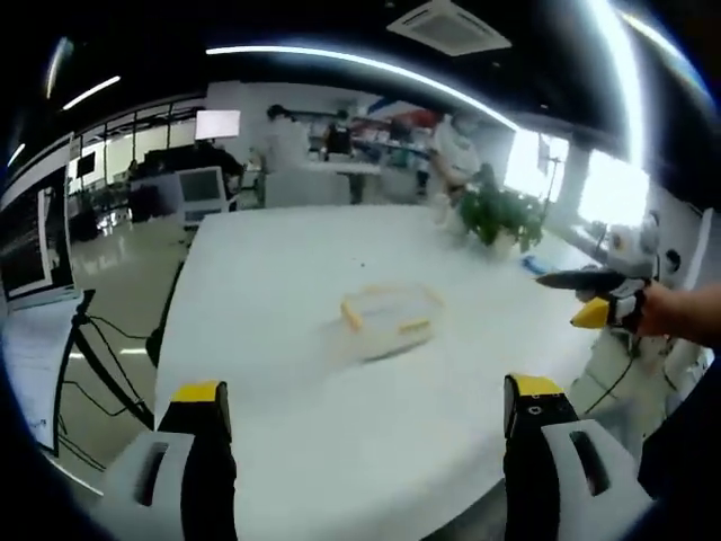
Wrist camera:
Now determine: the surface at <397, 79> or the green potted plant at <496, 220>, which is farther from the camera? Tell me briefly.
The more distant is the surface at <397, 79>.
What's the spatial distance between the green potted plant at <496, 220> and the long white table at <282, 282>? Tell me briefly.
Approximately 0.73 m.
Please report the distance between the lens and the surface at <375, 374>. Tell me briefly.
About 0.35 m from the camera.
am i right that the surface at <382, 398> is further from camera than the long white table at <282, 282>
no
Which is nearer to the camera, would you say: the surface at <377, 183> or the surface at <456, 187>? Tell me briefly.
The surface at <456, 187> is nearer the lens.
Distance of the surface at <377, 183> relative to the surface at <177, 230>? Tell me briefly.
That's roughly 2.65 m.
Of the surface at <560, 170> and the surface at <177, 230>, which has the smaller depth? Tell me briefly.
The surface at <177, 230> sits closer.
